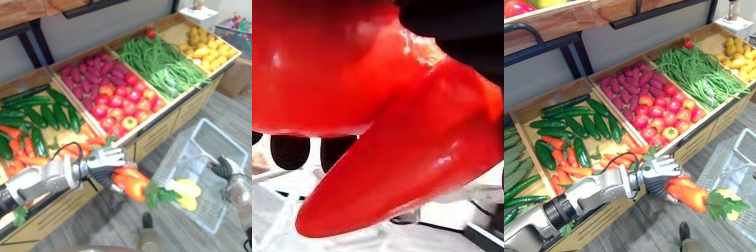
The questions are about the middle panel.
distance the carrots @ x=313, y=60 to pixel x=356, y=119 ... 2.4 cm
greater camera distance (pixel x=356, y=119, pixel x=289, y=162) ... Pixel x=289, y=162
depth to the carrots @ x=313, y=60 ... 8.5 cm
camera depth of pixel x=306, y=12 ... 8.5 cm
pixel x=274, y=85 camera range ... 8.3 cm
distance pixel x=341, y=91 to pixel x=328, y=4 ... 2.5 cm
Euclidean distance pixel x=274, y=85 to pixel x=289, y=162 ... 6.4 cm
